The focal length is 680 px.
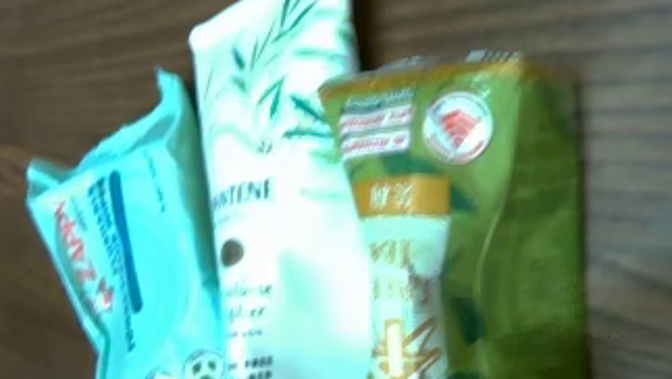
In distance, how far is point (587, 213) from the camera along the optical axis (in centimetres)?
17.4

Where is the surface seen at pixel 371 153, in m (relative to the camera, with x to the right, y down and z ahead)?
(0.008, -0.008, 0.153)

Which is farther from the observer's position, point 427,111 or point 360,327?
point 360,327

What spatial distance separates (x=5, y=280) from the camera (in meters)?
0.330

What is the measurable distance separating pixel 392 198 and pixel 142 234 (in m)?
0.111

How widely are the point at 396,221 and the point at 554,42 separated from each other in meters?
0.072

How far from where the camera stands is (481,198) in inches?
5.74

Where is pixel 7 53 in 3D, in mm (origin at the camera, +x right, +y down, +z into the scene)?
(-149, -61, 320)

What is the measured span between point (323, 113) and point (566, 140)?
0.064 meters

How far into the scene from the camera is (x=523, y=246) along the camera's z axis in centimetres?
15.7

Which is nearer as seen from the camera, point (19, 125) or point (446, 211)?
point (446, 211)

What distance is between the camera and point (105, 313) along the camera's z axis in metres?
0.242

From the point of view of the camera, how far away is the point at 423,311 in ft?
0.470

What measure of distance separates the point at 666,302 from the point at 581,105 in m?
0.055

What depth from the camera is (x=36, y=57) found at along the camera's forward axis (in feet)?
1.011

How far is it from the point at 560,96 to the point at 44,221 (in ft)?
0.616

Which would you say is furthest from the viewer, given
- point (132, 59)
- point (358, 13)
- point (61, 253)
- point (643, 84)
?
point (132, 59)

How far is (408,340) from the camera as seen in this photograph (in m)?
0.144

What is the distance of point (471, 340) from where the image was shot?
0.150 meters

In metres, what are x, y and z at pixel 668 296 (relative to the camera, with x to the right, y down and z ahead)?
(0.084, 0.027, 0.163)

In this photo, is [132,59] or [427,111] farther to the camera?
[132,59]

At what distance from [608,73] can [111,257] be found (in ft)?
0.561

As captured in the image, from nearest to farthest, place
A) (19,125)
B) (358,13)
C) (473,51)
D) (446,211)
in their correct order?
1. (446,211)
2. (473,51)
3. (358,13)
4. (19,125)
